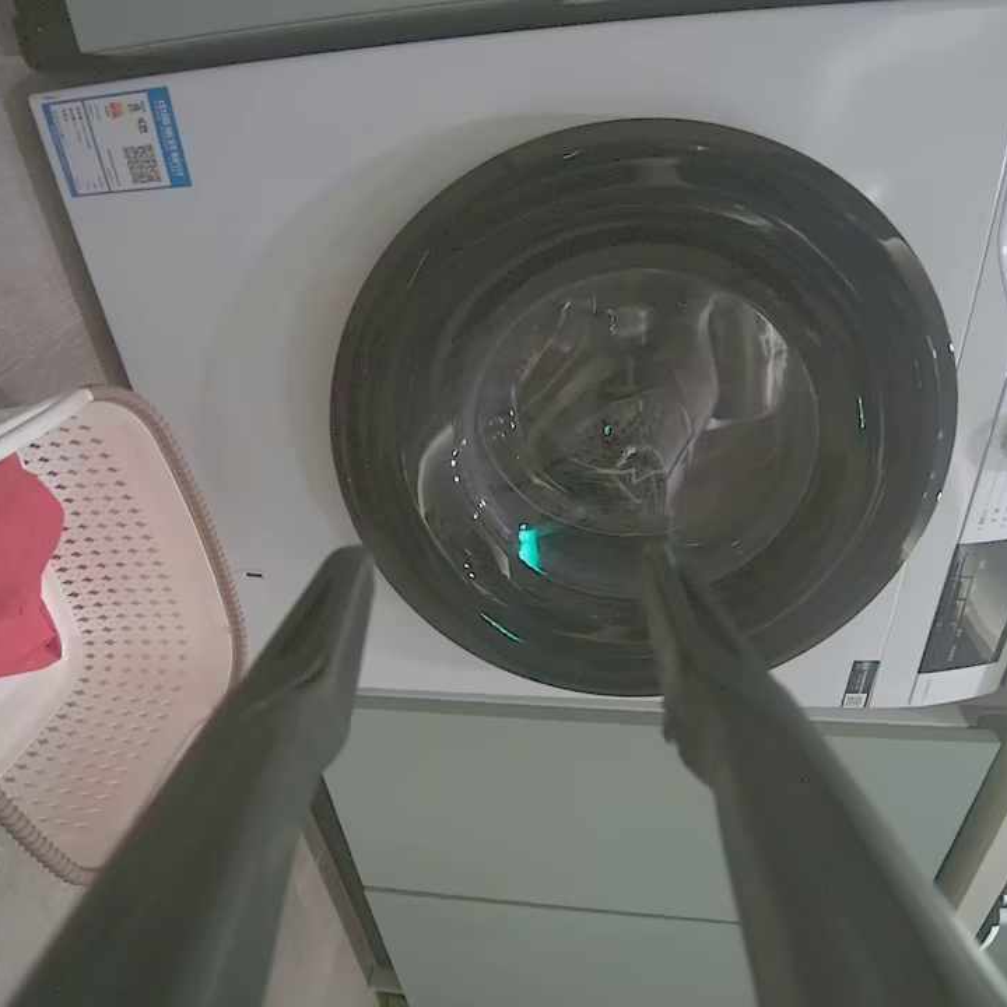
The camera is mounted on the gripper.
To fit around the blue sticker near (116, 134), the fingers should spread 67 millimeters.
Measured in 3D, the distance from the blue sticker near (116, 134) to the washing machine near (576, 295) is 367 millimeters.
